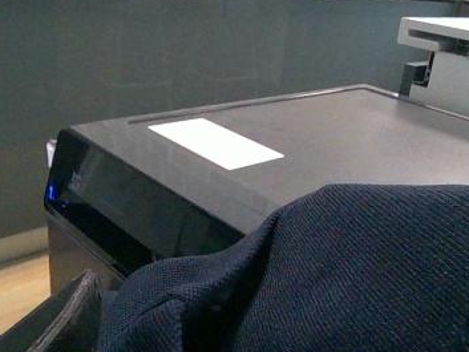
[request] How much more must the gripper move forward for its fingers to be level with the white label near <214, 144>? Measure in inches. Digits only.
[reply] 15.0
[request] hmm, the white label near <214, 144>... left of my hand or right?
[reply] left
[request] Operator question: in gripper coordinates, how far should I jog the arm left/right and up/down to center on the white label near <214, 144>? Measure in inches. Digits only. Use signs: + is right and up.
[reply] (-2.2, -7.0)
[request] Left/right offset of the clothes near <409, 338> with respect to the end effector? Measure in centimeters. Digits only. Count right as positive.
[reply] +1.1
